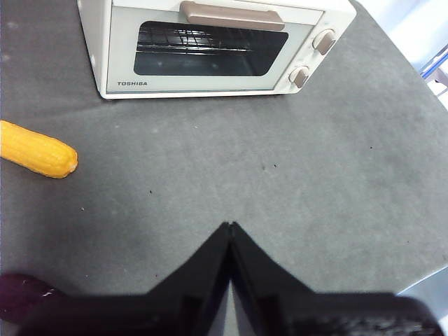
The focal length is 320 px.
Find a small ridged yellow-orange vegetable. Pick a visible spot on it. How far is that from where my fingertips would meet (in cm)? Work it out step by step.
Where the fingertips would meet: at (231, 244), depth ≈ 12.3 cm
Small ridged yellow-orange vegetable: at (45, 155), depth ≈ 37.4 cm
Forward = object depth − fingertip depth = 37.4 − 12.3 = 25.1 cm
Right of the fingertips ≈ -21.5 cm
Down from the fingertips ≈ -4.4 cm
Straight-line distance = √(forward² + right² + down²) = √(25.1² + (-21.5)² + (-4.4)²) = 33.3 cm
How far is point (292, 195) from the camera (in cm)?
51.9
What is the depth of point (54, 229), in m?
0.371
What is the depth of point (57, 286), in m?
0.342
